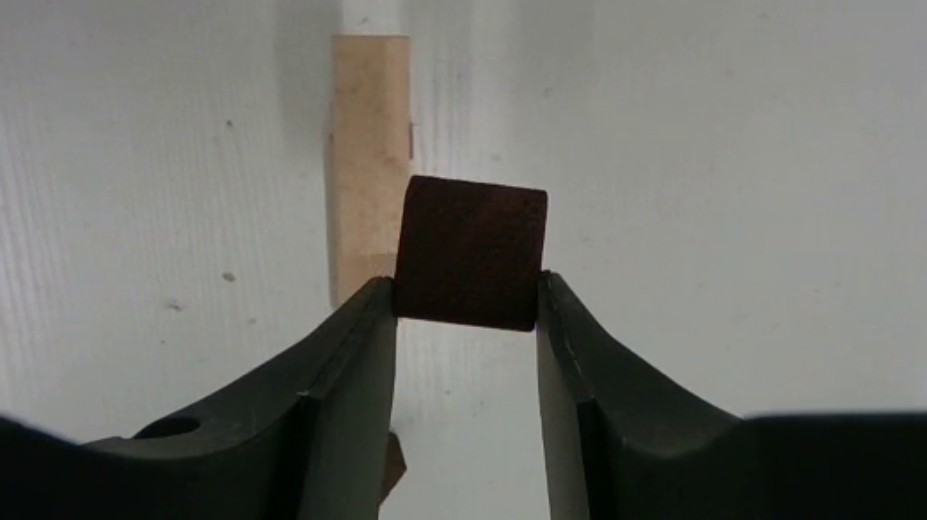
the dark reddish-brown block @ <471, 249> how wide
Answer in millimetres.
29 millimetres
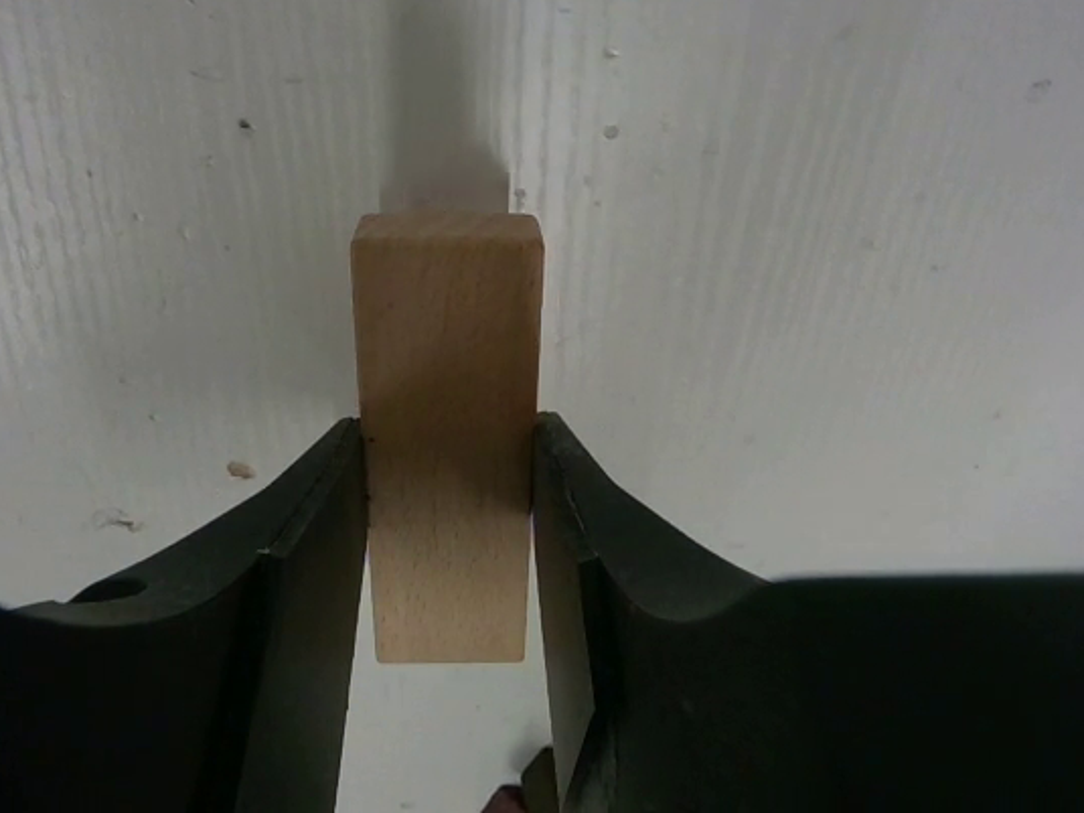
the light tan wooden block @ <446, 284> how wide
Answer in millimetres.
28 millimetres
